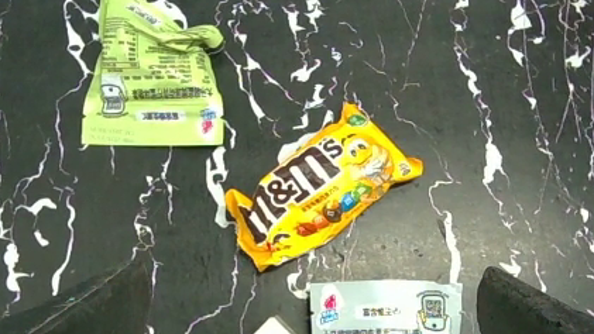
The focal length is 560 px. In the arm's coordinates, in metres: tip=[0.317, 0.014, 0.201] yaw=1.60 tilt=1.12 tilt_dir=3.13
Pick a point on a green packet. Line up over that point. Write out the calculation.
Green packet: at (153, 93)
Spot straight below the gripper: (288, 316)
Gap right in the image ~ -0.087 m
Gap up in the image ~ 0.135 m
Image right, in the arm's axes = (cos(yaw), sin(yaw)) = (cos(1.60), sin(1.60)) = (-0.029, 1.000)
Image up, in the arm's axes = (-sin(yaw), cos(yaw)) = (-1.000, -0.029)
Move = gap right * image right + gap up * image up = -0.087 * (-0.029, 1.000) + 0.135 * (-1.000, -0.029) = (-0.132, -0.091) m
Target = tip + move = (0.317, 0.014) + (-0.132, -0.091) = (0.185, -0.077) m
Length of the move = sqrt((-0.132)**2 + (-0.091)**2) = 0.160 m
Lined up already (within 0.02 m)? 0.160 >= 0.02, so no
